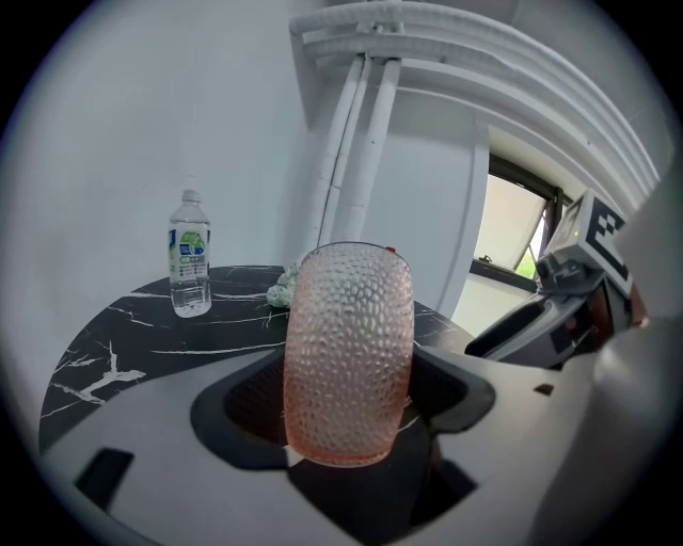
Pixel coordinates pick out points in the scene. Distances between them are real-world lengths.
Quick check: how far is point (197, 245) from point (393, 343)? 27.4 centimeters.
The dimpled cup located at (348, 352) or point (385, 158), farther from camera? Point (385, 158).
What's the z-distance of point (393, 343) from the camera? 8.4 centimeters.
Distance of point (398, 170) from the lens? 75.8 centimeters.
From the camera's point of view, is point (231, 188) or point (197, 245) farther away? Point (231, 188).
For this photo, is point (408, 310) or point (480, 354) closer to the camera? Point (408, 310).
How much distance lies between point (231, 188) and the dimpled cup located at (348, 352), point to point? 75.7 centimeters.
